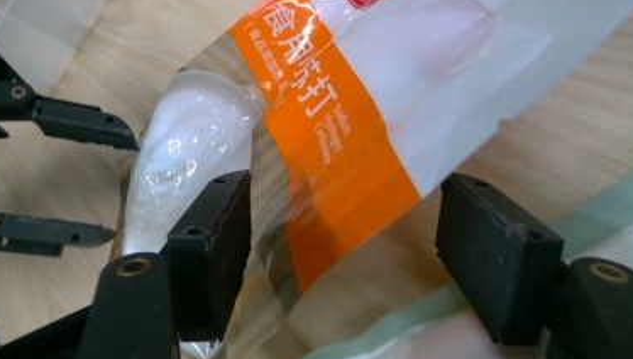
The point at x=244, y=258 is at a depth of 3.6 inches.
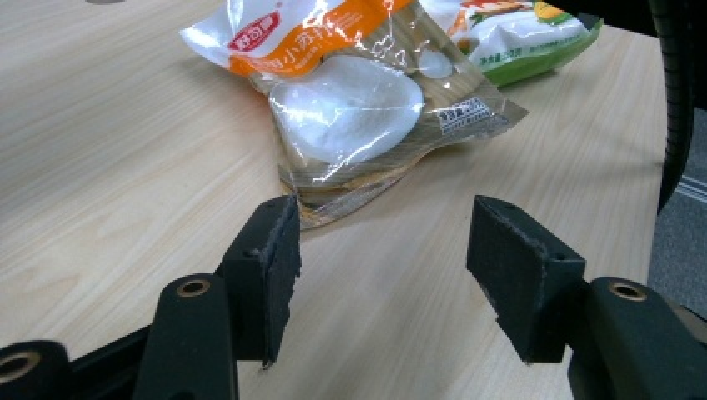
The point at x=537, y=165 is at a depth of 9.1 inches.
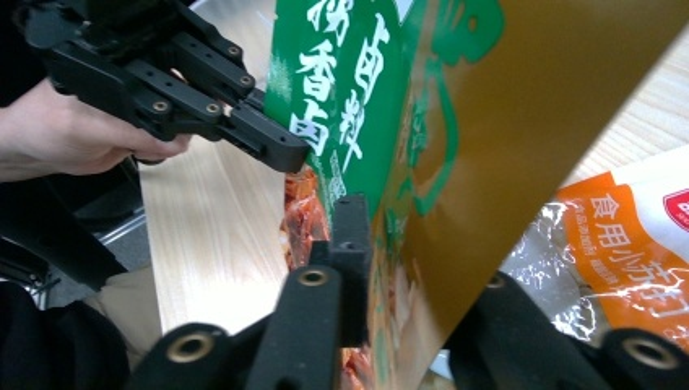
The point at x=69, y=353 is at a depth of 12.4 inches.
